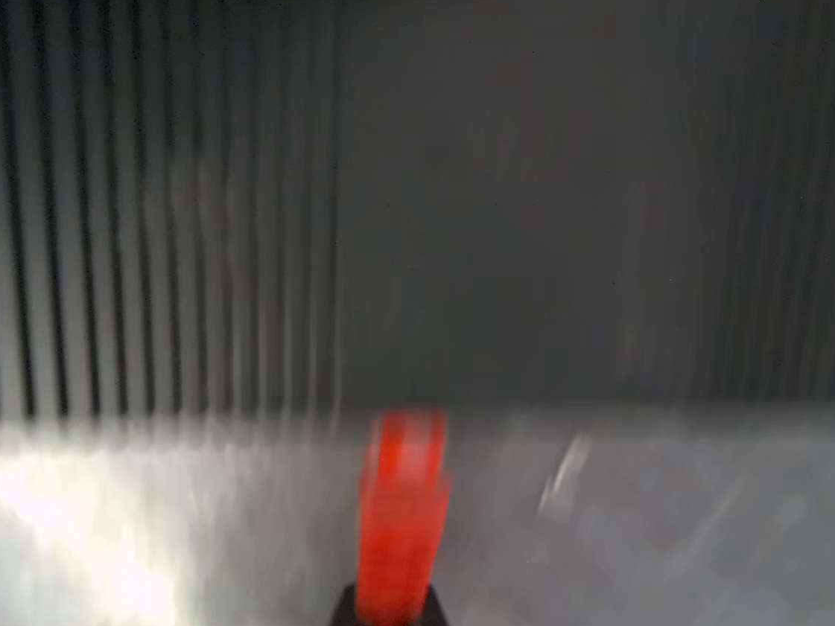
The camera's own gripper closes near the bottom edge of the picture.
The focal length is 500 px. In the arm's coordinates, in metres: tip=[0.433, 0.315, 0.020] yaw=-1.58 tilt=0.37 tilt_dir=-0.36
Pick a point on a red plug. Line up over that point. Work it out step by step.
Red plug: pixel (402, 507)
Where the gripper would land: (379, 611)
Error right in the picture ≈ 0.004 m
Error up in the picture ≈ 0.023 m
Picture right, in the arm's axes = (cos(yaw), sin(yaw)) = (cos(-1.58), sin(-1.58)) = (-0.009, -1.000)
Picture up, in the arm's axes = (-sin(yaw), cos(yaw)) = (1.000, -0.009)
Move = error right × picture right + error up × picture up = 0.004 × (-0.009, -1.000) + 0.023 × (1.000, -0.009) = (0.023, -0.004) m
New position = tip + move = (0.433, 0.315) + (0.023, -0.004) = (0.456, 0.311) m
Length of the move = √(0.023² + (-0.004)²) = 0.023 m
Lined up already (within 0.02 m)? 0.023 ≥ 0.02, so no
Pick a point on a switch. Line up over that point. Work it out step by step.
Switch: pixel (591, 166)
Where the gripper would land: (379, 611)
Error right in the picture ≈ 0.037 m
Error up in the picture ≈ 0.077 m
Picture right, in the arm's axes = (cos(yaw), sin(yaw)) = (cos(-1.58), sin(-1.58)) = (-0.009, -1.000)
Picture up, in the arm's axes = (-sin(yaw), cos(yaw)) = (1.000, -0.009)
Move = error right × picture right + error up × picture up = 0.037 × (-0.009, -1.000) + 0.077 × (1.000, -0.009) = (0.077, -0.038) m
New position = tip + move = (0.433, 0.315) + (0.077, -0.038) = (0.510, 0.277) m
Length of the move = √(0.077² + (-0.038)²) = 0.086 m
Lined up already (within 0.02 m)? 0.086 ≥ 0.02, so no
